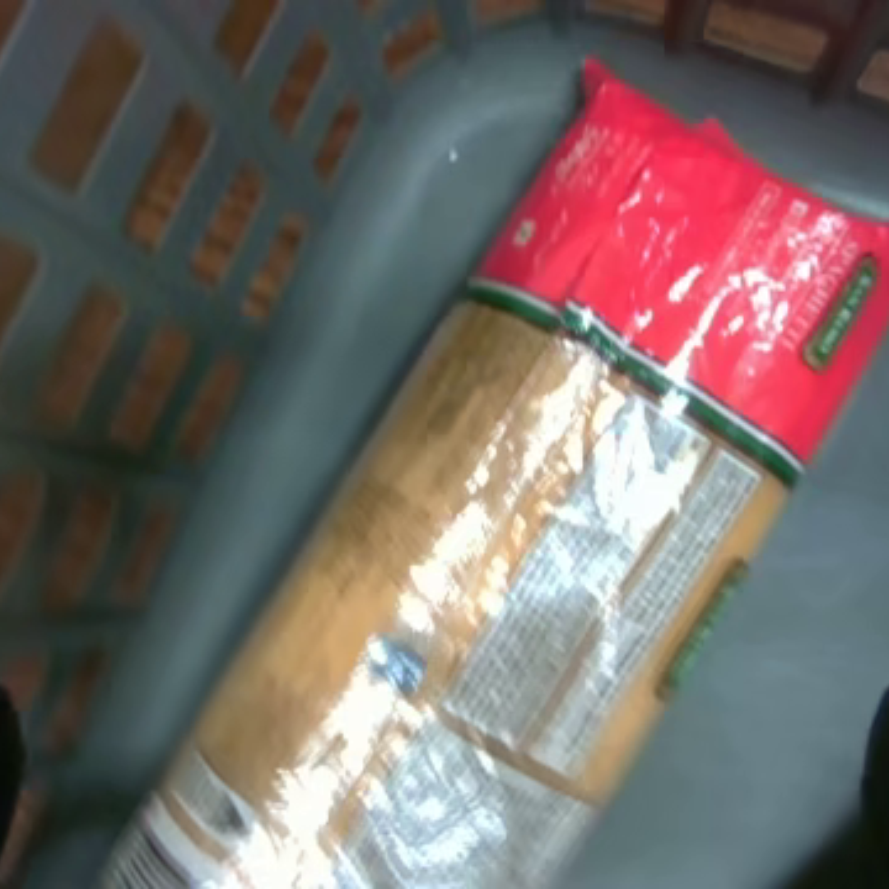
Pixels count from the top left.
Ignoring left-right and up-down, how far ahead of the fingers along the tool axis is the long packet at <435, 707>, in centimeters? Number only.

5

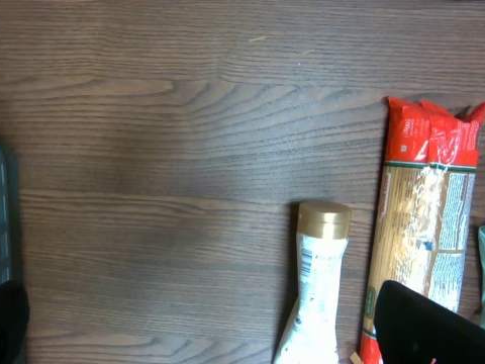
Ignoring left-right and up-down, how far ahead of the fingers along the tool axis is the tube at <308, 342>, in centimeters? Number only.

15

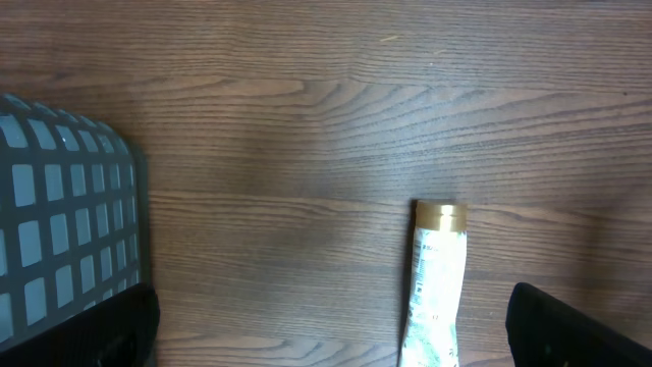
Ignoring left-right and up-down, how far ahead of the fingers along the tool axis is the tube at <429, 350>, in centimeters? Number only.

15

